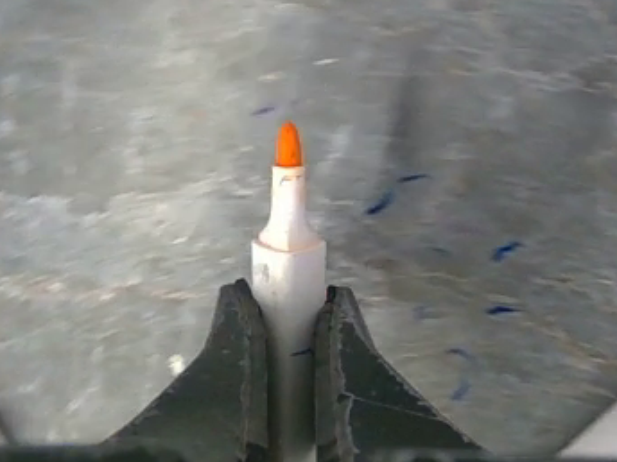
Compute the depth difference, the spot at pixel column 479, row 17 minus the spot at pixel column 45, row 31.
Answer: about -0.023 metres
